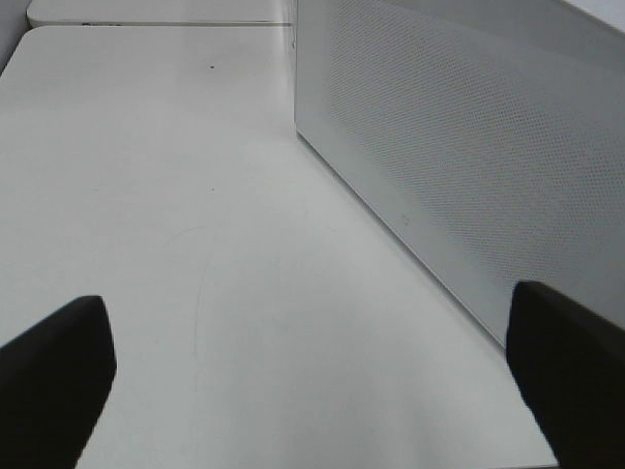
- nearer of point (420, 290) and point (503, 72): point (503, 72)
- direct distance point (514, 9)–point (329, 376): 272 mm
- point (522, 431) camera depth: 370 mm
